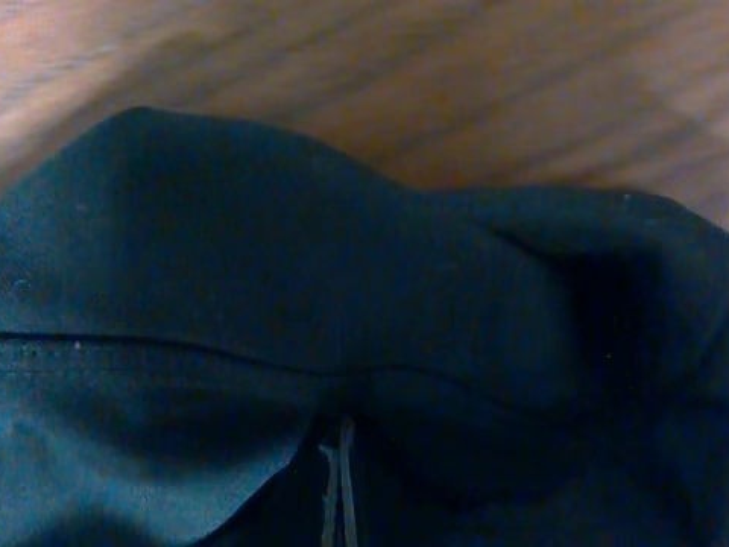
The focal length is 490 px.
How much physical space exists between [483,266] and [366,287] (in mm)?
19

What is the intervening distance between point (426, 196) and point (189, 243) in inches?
1.54

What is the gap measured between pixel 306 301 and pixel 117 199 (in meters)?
0.035

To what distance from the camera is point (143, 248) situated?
0.080m

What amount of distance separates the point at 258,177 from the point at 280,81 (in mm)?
15

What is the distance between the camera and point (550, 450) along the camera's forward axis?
90 mm

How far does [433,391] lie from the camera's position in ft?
0.282

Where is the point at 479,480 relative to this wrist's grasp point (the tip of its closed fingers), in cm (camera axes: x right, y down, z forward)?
(2.6, 0.4, -0.2)

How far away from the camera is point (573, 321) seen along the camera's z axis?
3.23 inches

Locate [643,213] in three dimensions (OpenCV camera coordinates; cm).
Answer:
(4.2, -0.9, 7.7)

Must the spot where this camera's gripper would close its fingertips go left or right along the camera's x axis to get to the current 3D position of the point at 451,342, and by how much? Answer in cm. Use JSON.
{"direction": "right", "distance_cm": 1.9}

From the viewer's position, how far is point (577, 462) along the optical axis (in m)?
0.091

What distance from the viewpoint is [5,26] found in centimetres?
7.4

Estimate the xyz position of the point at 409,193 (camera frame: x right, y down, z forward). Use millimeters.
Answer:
(7, -12, 77)

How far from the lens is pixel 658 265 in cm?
7.8

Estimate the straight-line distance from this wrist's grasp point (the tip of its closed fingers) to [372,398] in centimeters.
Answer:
1.6

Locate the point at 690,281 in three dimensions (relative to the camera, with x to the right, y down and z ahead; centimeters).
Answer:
(5.0, 0.1, 7.8)

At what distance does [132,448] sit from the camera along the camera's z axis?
9.5cm

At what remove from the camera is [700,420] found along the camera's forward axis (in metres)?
0.086

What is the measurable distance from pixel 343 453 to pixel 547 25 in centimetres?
7.1

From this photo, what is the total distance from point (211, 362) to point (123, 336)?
0.053 ft
